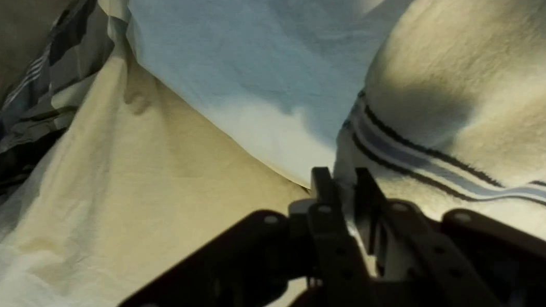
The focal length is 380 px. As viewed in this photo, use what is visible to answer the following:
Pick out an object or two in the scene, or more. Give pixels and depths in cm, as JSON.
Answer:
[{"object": "towel", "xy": [487, 73], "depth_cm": 16.5}, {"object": "pillow", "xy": [234, 43], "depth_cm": 22.2}]

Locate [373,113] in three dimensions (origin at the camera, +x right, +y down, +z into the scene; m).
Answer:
(0.044, -0.018, 0.167)

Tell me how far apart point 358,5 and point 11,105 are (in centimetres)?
53.7

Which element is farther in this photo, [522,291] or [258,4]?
[258,4]

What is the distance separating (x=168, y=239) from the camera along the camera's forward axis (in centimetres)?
31.6

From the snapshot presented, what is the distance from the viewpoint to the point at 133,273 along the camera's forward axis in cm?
32.4

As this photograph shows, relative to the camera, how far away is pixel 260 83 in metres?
0.238

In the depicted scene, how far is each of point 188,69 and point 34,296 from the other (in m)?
0.254

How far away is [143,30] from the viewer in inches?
10.03

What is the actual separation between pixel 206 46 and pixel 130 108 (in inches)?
3.81

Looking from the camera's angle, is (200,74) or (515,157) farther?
(200,74)

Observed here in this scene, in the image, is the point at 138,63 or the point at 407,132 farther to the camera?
the point at 138,63

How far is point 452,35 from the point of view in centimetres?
15.8

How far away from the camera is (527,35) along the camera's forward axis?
0.519 ft

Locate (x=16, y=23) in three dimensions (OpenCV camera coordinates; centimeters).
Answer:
(-70.9, -36.1, 104.1)

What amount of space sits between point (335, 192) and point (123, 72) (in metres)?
0.219

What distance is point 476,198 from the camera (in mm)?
191

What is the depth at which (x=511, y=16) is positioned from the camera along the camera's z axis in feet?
0.511
